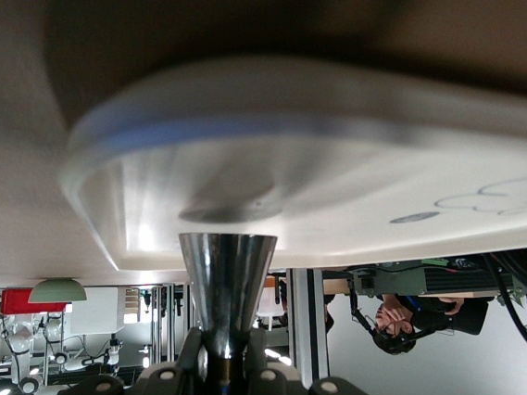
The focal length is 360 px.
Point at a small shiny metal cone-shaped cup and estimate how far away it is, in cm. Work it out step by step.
Position in the image: (228, 264)
Edge pixels: (228, 235), (228, 358)
Apparent span = 358 - 235 = 123 px
Actual span ≈ 4.7 cm
Depth = focal length × actual span / apparent span = 360 × 4.7 / 123 = 13.8 cm
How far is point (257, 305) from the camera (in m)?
0.14
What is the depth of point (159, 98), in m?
0.06
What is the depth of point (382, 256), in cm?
31.1
